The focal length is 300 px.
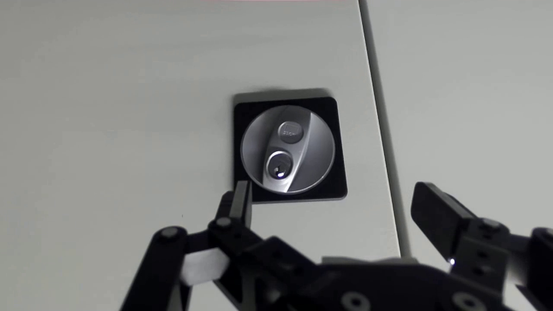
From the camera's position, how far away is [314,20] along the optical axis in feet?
0.911

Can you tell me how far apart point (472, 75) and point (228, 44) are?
0.215 metres

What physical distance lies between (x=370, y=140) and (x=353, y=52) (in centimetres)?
8.5

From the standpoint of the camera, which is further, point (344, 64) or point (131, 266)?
point (344, 64)

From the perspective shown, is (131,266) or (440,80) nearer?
(131,266)

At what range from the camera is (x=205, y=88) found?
0.262 m

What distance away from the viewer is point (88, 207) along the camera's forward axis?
0.235 metres

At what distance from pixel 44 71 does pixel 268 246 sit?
11.72 inches

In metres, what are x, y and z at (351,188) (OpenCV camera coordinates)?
(0.061, 0.026, 0.228)

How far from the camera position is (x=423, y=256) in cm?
21.1

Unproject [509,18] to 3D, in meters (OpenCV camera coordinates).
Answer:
(0.214, -0.123, 0.267)

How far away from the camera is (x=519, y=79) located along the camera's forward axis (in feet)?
0.816

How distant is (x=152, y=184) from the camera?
0.783 ft

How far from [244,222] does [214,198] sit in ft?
0.385

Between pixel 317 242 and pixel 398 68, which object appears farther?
pixel 398 68

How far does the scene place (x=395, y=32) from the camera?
0.883ft

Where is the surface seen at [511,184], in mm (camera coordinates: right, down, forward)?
(180, 22, 223)

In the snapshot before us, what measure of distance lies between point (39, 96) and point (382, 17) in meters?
0.322

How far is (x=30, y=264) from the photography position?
0.224m

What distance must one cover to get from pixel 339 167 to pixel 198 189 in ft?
0.369

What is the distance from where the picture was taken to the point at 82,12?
29.4 cm
